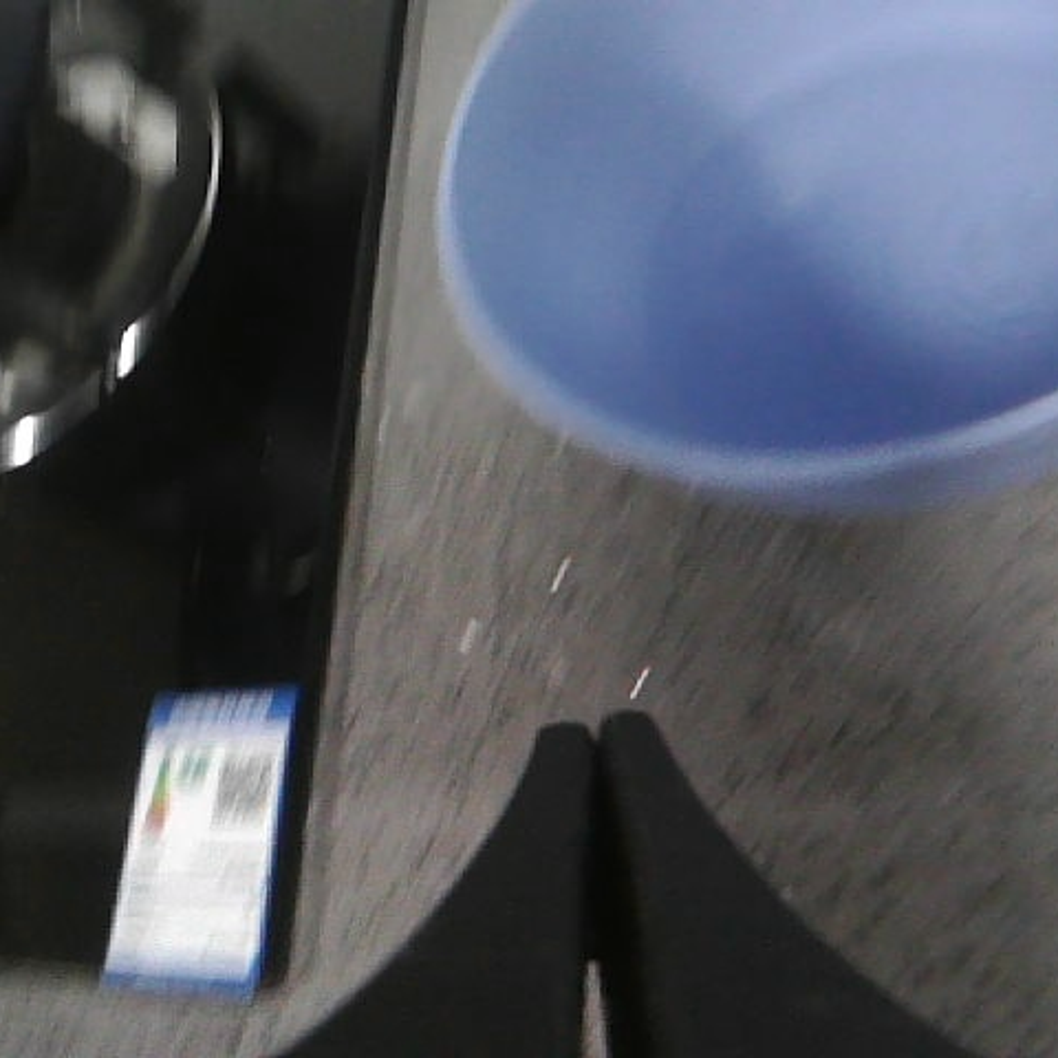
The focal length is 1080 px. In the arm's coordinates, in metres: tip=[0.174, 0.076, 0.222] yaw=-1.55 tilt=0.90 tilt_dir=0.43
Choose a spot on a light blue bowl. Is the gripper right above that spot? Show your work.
Light blue bowl: at (858, 243)
Where the gripper would land: (852, 881)
Error right in the picture ~ 0.021 m
Error up in the picture ~ 0.132 m
Picture right, in the arm's axes = (cos(yaw), sin(yaw)) = (cos(-1.55), sin(-1.55)) = (0.021, -1.000)
Picture up, in the arm's axes = (-sin(yaw), cos(yaw)) = (1.000, 0.021)
Move = error right * picture right + error up * picture up = 0.021 * (0.021, -1.000) + 0.132 * (1.000, 0.021) = (0.132, -0.018) m
New position = tip + move = (0.174, 0.076) + (0.132, -0.018) = (0.306, 0.058) m
Length of the move = sqrt(0.132**2 + (-0.018)**2) = 0.133 m
Lined up (within 0.02 m)? 0.133 >= 0.02, so no
